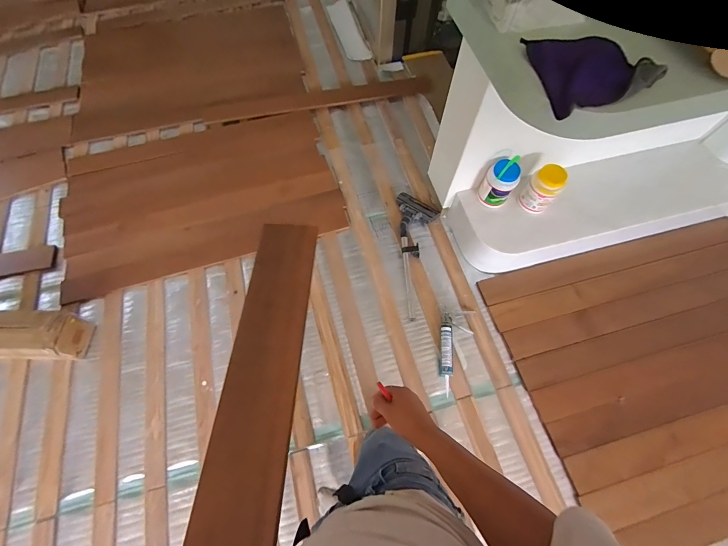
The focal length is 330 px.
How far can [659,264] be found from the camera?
1582 mm

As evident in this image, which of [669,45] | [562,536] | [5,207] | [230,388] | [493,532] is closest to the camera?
[562,536]

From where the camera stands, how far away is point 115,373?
4.739 ft

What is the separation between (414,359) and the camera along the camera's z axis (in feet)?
4.88

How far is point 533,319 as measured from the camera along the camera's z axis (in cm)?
150.8

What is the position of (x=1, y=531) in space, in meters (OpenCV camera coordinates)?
(-1.285, 0.916, 1.161)

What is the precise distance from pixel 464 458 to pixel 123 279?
1745 mm

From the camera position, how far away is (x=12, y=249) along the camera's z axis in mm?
1637

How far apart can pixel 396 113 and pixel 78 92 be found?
74.72 inches

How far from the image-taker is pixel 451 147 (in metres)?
1.37

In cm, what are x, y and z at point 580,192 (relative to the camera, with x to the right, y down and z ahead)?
(116.5, -43.2, 176.1)

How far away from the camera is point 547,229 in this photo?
180.1cm

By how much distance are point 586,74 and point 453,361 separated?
3.549 feet

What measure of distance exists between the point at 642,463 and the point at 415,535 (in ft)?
4.60

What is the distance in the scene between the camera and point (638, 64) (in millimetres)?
733

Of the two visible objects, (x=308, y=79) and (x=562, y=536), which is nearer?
(x=562, y=536)

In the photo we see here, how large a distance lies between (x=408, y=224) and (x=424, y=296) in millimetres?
392

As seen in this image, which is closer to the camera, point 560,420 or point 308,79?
point 560,420

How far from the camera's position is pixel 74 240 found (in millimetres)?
1642

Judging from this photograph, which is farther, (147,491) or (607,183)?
(607,183)

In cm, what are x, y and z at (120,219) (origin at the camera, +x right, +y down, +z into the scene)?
(-128.6, -28.4, 172.7)

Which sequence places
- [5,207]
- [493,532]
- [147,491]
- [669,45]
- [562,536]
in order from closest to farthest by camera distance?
[562,536]
[493,532]
[669,45]
[147,491]
[5,207]

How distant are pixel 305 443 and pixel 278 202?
116.5 cm
